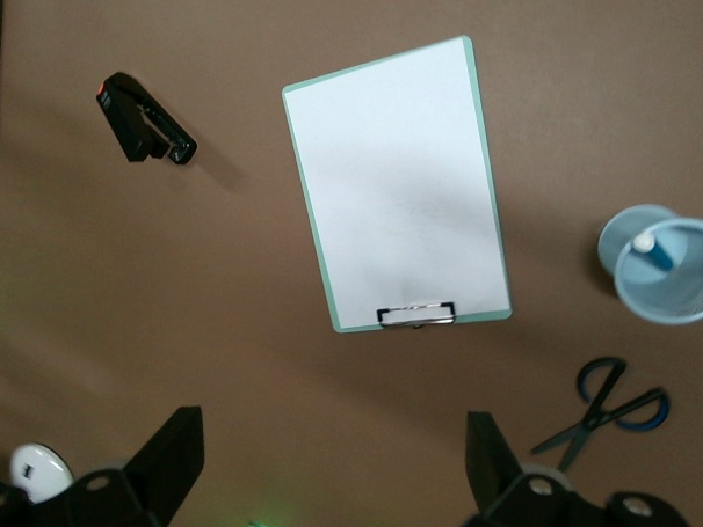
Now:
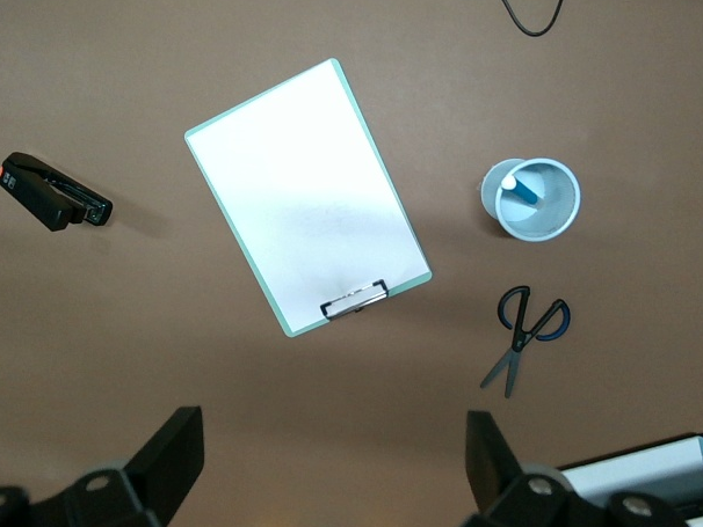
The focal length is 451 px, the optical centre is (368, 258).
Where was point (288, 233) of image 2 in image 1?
[364, 222]
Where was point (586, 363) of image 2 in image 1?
[671, 471]
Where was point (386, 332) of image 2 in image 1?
[441, 360]
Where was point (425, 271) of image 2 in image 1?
[504, 307]
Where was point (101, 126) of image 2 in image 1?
[204, 63]
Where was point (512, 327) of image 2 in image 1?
[589, 400]
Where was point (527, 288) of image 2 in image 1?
[622, 364]
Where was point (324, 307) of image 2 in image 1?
[380, 312]
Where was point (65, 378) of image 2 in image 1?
[119, 302]
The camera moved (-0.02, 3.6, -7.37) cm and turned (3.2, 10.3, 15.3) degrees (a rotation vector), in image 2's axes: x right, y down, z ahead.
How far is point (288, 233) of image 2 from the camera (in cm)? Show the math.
Match in image 1: (364, 222)
Lens distortion: small
Corrected for the turn = (364, 222) rotated by (-3.2, -10.3, -15.3) degrees = (277, 260)
Disparity in y = 260 - 233 = 27 px
Pixels from centre = 260 - 258 = 2 px
Depth = (focal length * move down - pixels from centre * move ahead) / disparity = (451 * 3.6 - 2 * (-7.37)) / 27 = (1623.6 - (-14.74)) / 27 = 1638.34 / 27 = 60.7 cm
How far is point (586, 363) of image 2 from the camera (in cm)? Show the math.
Match in image 1: (671, 471)
Lens distortion: small
Corrected for the turn = (671, 471) rotated by (-3.2, -10.3, -15.3) degrees = (614, 407)
Disparity in y = 407 - 363 = 44 px
Pixels from centre = 407 - 258 = 149 px
Depth = (focal length * move down - pixels from centre * move ahead) / disparity = (451 * 3.6 - 149 * (-7.37)) / 44 = (1623.6 - (-1098.13)) / 44 = 2721.73 / 44 = 61.9 cm
